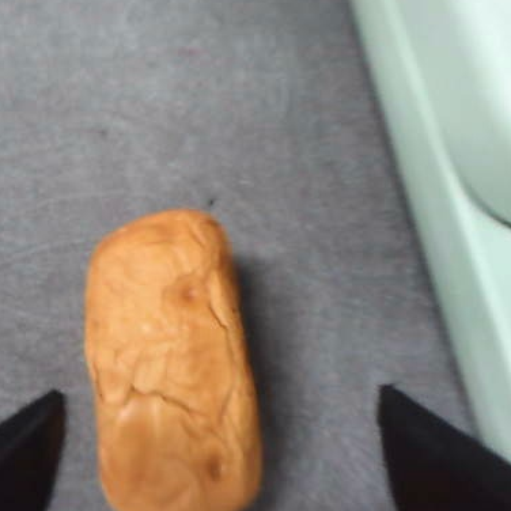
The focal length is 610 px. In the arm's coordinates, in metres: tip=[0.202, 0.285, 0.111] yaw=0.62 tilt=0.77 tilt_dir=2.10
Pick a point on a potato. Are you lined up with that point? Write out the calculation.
Potato: pixel (173, 366)
Spot straight below the gripper: (209, 433)
Offset right in the image ~ -0.011 m
Offset up in the image ~ 0.016 m
Image right, in the arm's axes = (cos(yaw), sin(yaw)) = (cos(0.62), sin(0.62)) = (0.814, 0.581)
Image up, in the arm's axes = (-sin(yaw), cos(yaw)) = (-0.581, 0.814)
Move = offset right * image right + offset up * image up = -0.011 * (0.814, 0.581) + 0.016 * (-0.581, 0.814) = (-0.018, 0.007) m
Target = tip + move = (0.202, 0.285) + (-0.018, 0.007) = (0.184, 0.292) m
Length of the move = sqrt((-0.018)**2 + 0.007**2) = 0.019 m
Lined up (within 0.02 m)? 0.019 < 0.02, so yes
